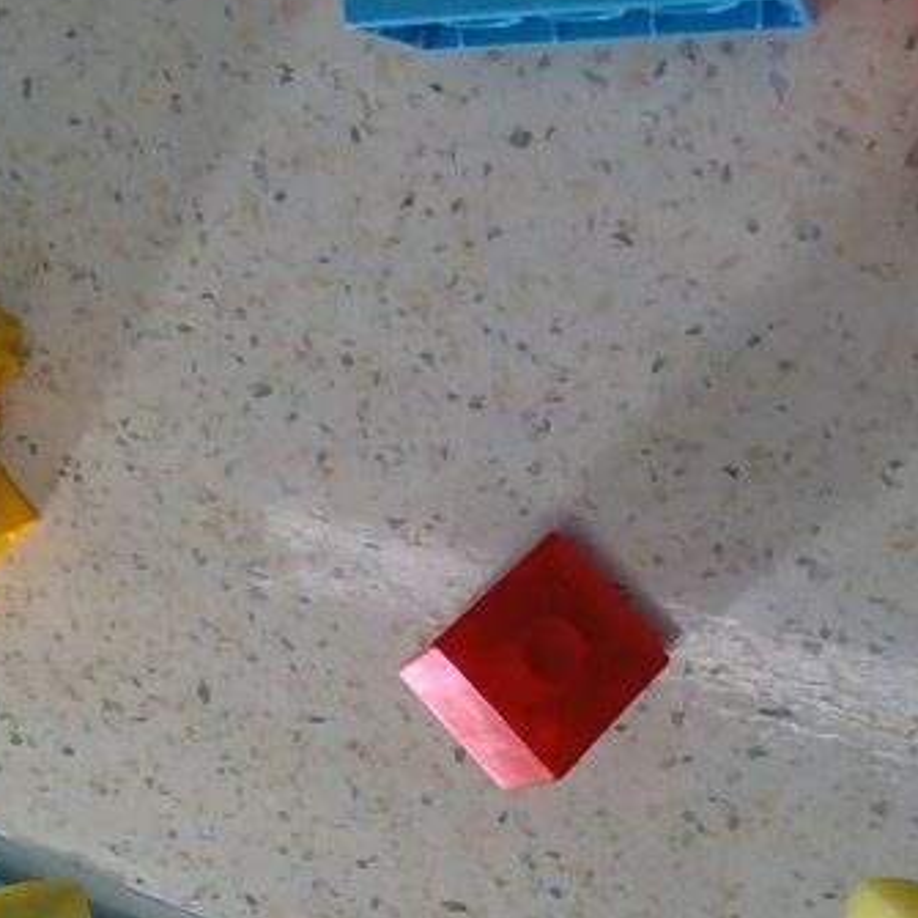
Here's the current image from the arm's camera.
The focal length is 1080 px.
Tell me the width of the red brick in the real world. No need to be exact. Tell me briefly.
About 4 cm.

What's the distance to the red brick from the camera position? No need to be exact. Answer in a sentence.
I'd estimate 19 cm.

